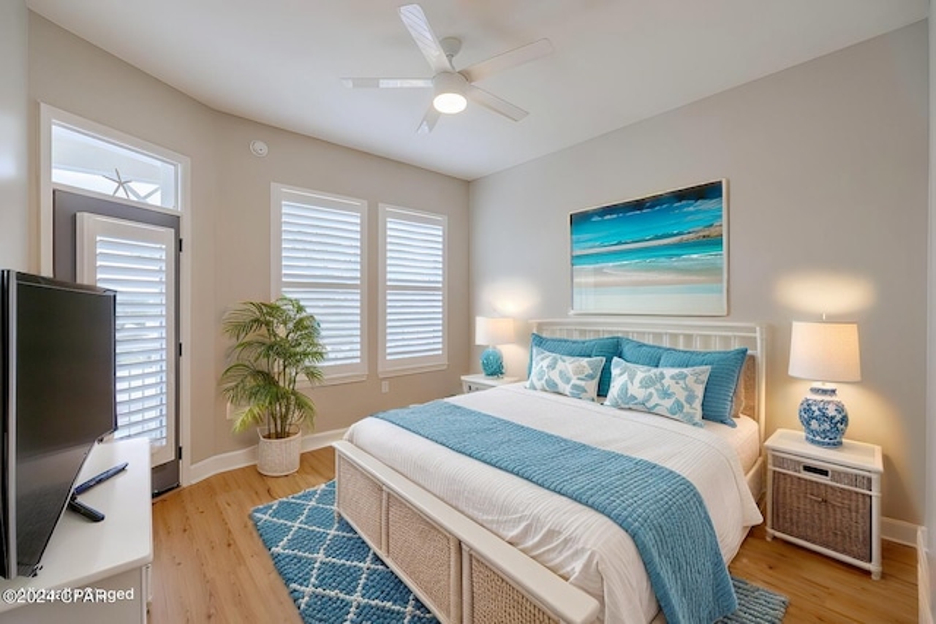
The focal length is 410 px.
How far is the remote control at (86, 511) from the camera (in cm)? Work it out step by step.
Edge pixels: (69, 501), (102, 521)
Physical size across the view ≈ 12.1 cm
Size in pixels = √((102 - 69)² + (521 - 501)²) = 39 px
Distance from the camera = focal length · physical size / size in pixels = 410 · 12.1 / 39 = 127.2 cm
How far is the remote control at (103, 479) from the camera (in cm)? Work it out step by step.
Edge pixels: (72, 494), (128, 463)
Physical size across the view ≈ 24.2 cm
Size in pixels = √((128 - 72)² + (494 - 463)²) = 64 px
Distance from the camera = focal length · physical size / size in pixels = 410 · 24.2 / 64 = 155.0 cm
